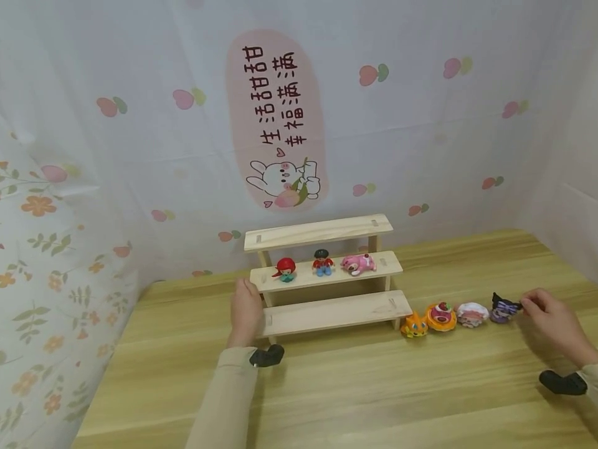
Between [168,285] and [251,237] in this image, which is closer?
[251,237]

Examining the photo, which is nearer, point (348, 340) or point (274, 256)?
point (348, 340)

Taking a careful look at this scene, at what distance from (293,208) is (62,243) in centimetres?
42.6

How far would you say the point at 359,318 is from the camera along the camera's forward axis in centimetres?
53.8

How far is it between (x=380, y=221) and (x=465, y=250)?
26.8 cm

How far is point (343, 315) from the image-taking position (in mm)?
549

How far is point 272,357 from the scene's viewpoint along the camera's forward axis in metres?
0.48

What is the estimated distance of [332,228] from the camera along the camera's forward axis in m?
0.60

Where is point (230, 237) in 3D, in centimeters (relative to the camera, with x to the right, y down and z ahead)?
(-15.8, 3.2, 67.8)

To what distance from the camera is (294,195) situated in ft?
2.04

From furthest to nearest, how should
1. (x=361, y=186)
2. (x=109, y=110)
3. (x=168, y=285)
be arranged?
(x=168, y=285)
(x=361, y=186)
(x=109, y=110)

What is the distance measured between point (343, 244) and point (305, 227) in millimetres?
179

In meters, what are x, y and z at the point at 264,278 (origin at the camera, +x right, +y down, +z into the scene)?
(-0.067, 0.118, 0.577)

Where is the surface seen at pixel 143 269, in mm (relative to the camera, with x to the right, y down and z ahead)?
(-372, 120, 714)

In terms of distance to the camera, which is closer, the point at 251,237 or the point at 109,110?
the point at 109,110

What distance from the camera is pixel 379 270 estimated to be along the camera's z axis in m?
0.56

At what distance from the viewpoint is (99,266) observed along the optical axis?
23.72 inches

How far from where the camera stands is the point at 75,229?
53.5cm

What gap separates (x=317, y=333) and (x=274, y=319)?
9.8cm

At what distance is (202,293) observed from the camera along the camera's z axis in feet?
2.32

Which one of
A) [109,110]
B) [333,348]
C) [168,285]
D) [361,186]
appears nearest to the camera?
[109,110]

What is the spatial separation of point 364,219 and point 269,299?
0.879 feet

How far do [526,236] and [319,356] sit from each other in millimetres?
613
